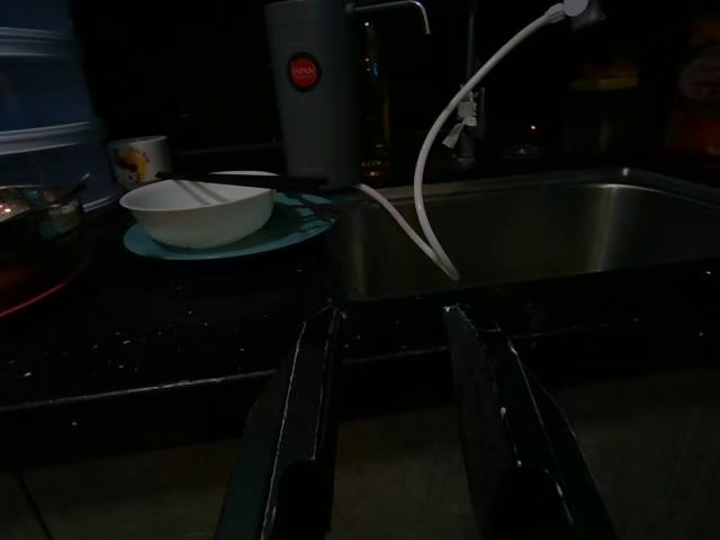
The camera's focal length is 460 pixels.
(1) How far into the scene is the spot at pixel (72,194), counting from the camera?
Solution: 371 mm
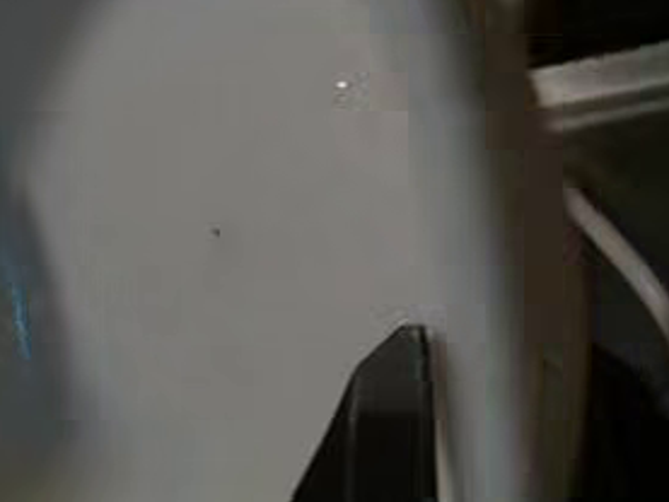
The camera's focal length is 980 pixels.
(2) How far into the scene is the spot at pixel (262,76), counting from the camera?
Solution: 118 mm
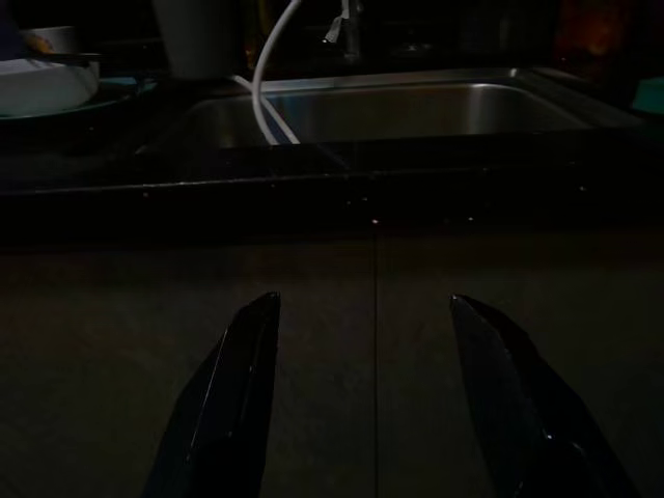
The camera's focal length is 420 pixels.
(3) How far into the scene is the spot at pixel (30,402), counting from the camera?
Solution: 443 mm
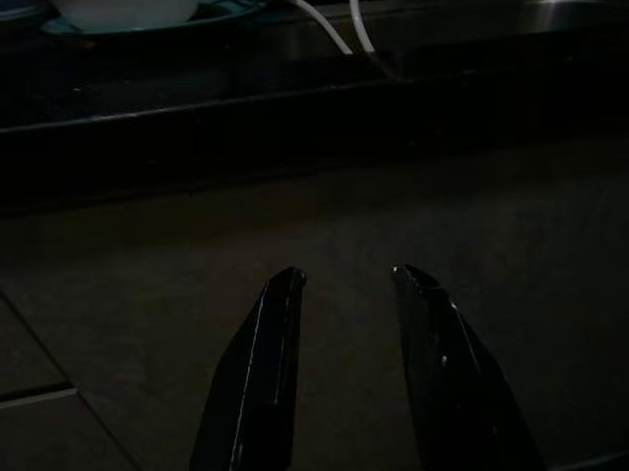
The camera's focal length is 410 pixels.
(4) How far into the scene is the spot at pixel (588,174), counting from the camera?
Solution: 320 mm
